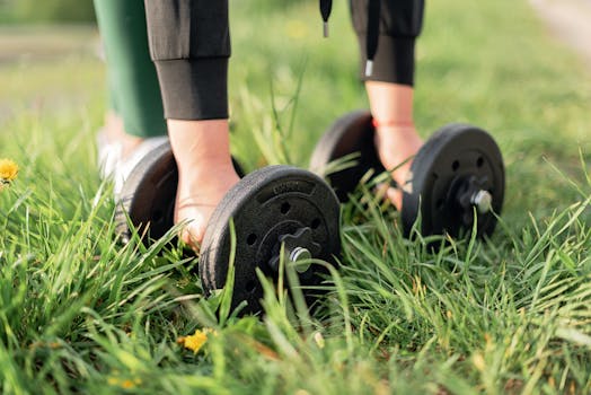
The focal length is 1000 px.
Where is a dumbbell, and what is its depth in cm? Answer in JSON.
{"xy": [246, 219], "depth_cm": 105.6}
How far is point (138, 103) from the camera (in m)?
1.33
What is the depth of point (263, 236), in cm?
107.5
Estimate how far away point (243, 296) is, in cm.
107.7
